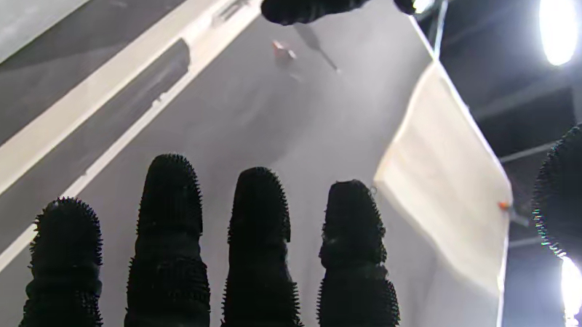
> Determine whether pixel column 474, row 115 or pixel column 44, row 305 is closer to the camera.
That would be pixel column 44, row 305.
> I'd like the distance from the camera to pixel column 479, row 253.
Roughly 1.082 m.
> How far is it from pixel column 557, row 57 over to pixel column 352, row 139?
2.987 m or so.
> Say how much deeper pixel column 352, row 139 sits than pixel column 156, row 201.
The gap is 0.763 m.
